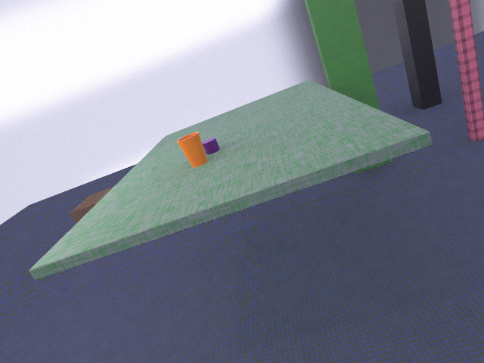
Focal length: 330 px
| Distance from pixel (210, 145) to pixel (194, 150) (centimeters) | 11 cm |
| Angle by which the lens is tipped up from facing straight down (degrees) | 71 degrees |
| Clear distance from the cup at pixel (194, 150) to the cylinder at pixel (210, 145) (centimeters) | 5 cm |
